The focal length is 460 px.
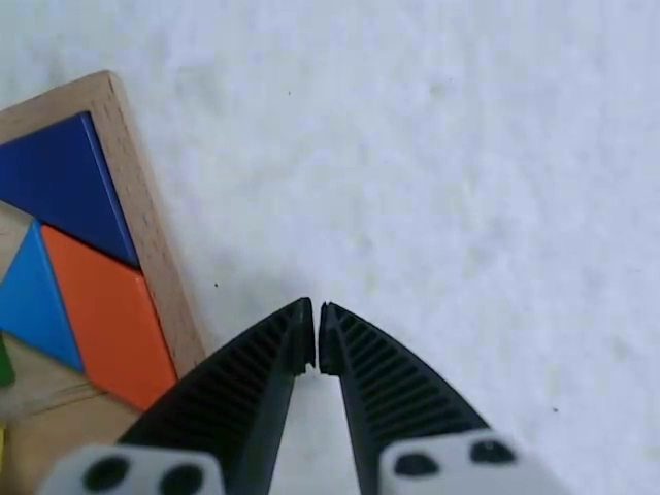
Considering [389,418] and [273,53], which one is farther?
[273,53]

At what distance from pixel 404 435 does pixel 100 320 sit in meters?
0.098

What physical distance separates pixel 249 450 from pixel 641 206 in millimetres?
128

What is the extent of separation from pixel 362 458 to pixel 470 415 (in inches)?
0.86

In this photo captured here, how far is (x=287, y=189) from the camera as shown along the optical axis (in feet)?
0.471

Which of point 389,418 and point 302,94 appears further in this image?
point 302,94

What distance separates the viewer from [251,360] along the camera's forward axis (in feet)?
0.340

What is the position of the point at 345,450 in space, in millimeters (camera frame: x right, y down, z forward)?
(2, 61, 142)

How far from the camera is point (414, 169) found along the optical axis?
0.142m

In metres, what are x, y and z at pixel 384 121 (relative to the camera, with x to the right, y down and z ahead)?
(0.013, -0.039, 0.142)

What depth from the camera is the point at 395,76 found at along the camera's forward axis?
142 millimetres

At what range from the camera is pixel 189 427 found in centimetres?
8.4

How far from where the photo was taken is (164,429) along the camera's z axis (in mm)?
84

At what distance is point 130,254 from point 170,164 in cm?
3.1

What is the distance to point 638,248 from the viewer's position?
0.137 meters

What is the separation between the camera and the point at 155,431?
8.3 centimetres

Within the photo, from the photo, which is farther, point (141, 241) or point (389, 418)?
point (141, 241)

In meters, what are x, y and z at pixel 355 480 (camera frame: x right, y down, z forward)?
(0.005, 0.070, 0.141)

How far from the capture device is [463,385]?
0.140 m

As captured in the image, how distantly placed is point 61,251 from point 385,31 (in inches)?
4.61
